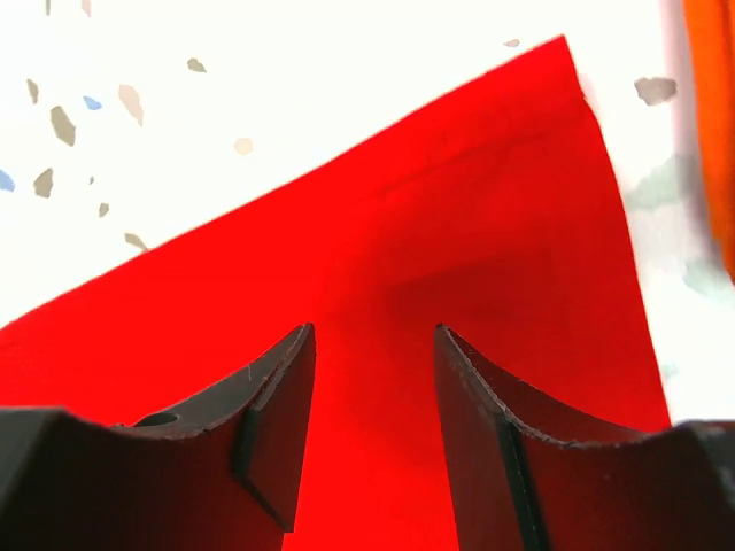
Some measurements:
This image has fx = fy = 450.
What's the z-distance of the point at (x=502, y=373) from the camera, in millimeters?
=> 101 mm
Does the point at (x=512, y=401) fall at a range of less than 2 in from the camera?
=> nope
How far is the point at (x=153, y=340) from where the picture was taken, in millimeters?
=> 205 mm
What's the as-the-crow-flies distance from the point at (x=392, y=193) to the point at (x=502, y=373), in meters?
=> 0.078 m
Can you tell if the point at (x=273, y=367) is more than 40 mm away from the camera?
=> yep
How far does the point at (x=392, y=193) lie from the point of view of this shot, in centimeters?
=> 15.5 cm
